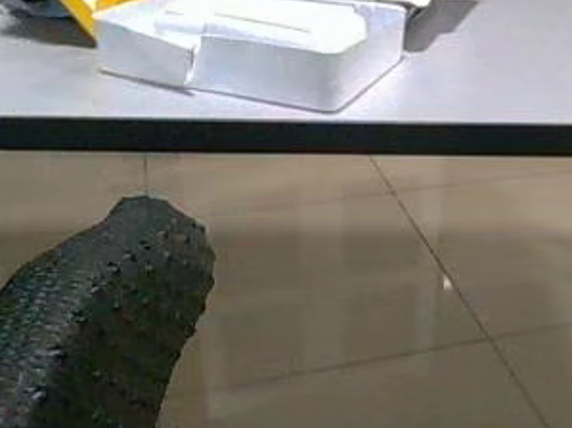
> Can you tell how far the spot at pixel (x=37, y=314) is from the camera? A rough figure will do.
7 cm
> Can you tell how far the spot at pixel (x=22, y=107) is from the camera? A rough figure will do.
37 cm
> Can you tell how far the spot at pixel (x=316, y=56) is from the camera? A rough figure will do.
36 cm
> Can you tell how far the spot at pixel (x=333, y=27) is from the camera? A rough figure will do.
40 cm
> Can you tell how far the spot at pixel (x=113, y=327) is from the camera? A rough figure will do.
8 cm
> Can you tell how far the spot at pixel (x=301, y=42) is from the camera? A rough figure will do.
37 cm
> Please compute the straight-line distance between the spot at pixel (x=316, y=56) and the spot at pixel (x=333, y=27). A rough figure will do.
5 cm
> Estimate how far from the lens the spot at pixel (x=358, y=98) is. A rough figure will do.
39 cm
